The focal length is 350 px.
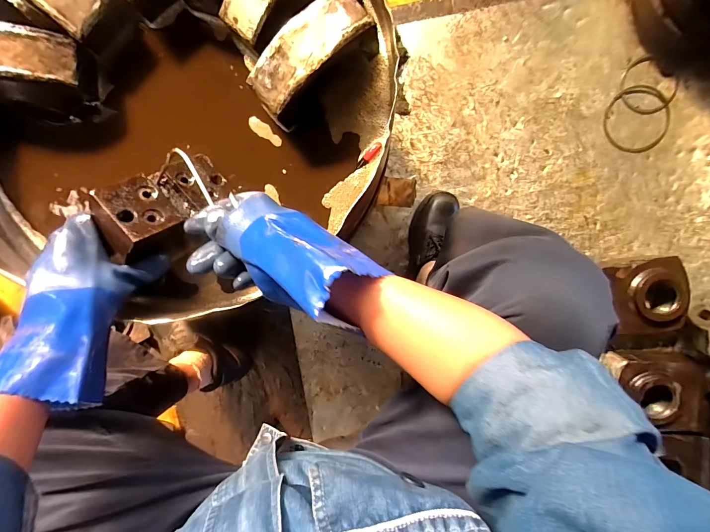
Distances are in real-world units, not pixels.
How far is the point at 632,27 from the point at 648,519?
964 millimetres

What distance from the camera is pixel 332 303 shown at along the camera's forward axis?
281mm

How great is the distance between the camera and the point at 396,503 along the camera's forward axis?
19.1 centimetres

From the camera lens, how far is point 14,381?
29.1cm

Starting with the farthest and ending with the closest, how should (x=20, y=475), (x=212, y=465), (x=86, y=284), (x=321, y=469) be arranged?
1. (x=212, y=465)
2. (x=86, y=284)
3. (x=20, y=475)
4. (x=321, y=469)

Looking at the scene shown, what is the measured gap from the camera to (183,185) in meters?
0.422

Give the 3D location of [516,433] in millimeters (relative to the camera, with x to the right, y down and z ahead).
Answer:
(99, 103, 213)

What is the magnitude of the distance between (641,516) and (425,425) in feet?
0.719

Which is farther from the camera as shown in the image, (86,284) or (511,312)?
(86,284)

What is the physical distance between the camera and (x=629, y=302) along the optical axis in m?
0.651

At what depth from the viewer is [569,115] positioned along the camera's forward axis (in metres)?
0.737

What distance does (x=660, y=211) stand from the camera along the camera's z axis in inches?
28.66

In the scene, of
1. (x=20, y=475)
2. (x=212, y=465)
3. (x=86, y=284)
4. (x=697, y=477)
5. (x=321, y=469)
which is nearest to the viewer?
(x=321, y=469)

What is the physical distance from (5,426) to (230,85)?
0.424m

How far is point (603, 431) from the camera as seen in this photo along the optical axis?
19.4 centimetres

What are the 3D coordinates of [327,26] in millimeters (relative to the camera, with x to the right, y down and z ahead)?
(-30, -262, 379)

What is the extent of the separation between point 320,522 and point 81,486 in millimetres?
326

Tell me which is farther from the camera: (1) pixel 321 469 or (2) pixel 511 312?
(2) pixel 511 312

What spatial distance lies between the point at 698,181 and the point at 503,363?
0.806m

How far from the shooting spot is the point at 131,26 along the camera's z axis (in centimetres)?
44.9

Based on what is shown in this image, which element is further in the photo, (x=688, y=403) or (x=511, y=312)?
(x=688, y=403)

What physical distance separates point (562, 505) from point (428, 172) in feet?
2.138

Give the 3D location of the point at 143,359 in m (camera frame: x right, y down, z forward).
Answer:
(-0.355, 0.157, 0.581)
